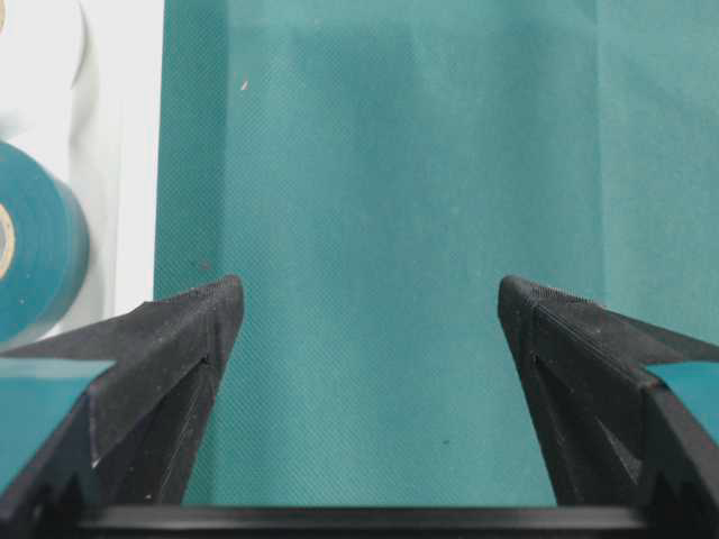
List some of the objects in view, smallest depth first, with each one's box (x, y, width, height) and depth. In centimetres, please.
- teal tape roll: [0, 143, 89, 204]; 22.5 cm
- white tape roll: [0, 0, 85, 138]; 23.4 cm
- white tray: [7, 0, 157, 335]; 25.0 cm

